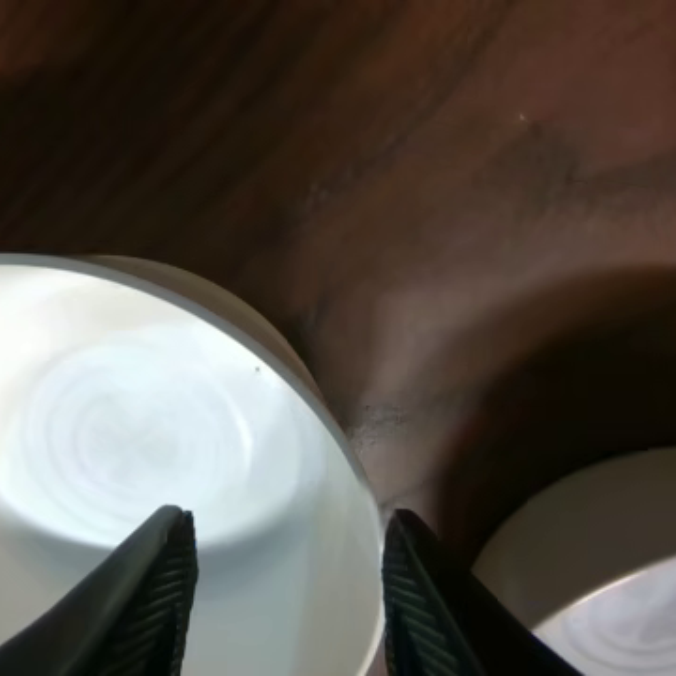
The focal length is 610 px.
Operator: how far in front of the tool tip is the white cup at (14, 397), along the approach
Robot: approx. 0.052 m
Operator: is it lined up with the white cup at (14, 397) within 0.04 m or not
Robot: no
